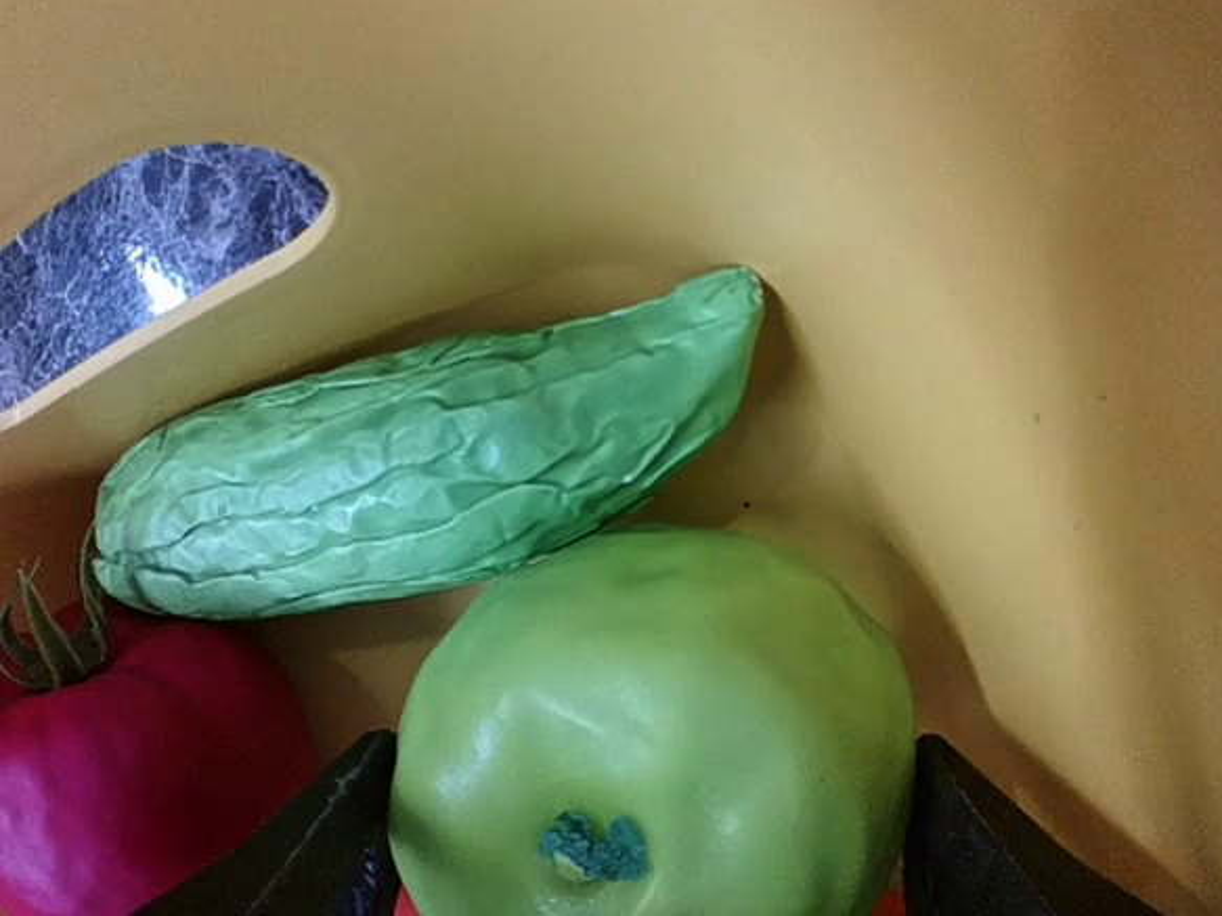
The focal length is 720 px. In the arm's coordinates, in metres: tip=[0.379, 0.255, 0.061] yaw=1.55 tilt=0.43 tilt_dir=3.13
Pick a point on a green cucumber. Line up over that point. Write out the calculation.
Green cucumber: at (422, 470)
Spot straight below the gripper: (653, 779)
Error right in the image ≈ -0.032 m
Error up in the image ≈ 0.044 m
Image right, in the arm's axes = (cos(yaw), sin(yaw)) = (cos(1.55), sin(1.55)) = (0.021, 1.000)
Image up, in the arm's axes = (-sin(yaw), cos(yaw)) = (-1.000, 0.021)
Move = error right × image right + error up × image up = -0.032 × (0.021, 1.000) + 0.044 × (-1.000, 0.021) = (-0.045, -0.031) m
New position = tip + move = (0.379, 0.255) + (-0.045, -0.031) = (0.334, 0.224) m
Length of the move = √((-0.045)² + (-0.031)²) = 0.055 m
Lined up already (within 0.02 m)? 0.055 ≥ 0.02, so no
